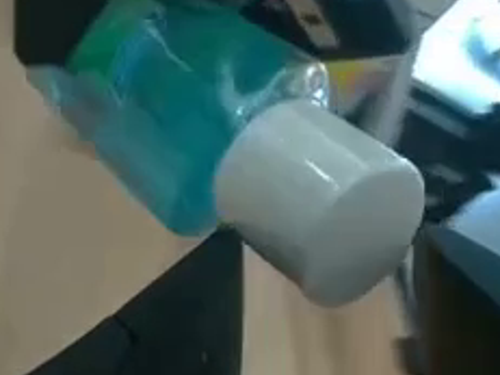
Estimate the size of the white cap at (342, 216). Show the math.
Physical span ~ 3.1 cm
Edges: (241, 135), (398, 261)
Span in the image = sqrt((398 - 241)**2 + (261 - 135)**2) = 201 px
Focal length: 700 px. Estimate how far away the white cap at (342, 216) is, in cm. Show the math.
Depth = focal length * physical span / span in the image = 700 * 3.1 / 201 = 10.8 cm
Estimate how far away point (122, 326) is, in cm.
7.0
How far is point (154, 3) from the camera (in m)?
0.139
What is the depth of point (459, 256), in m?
0.089
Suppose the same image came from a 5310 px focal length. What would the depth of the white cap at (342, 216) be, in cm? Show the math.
Depth = focal length * physical span / span in the image = 5310 * 3.1 / 201 = 81.9 cm
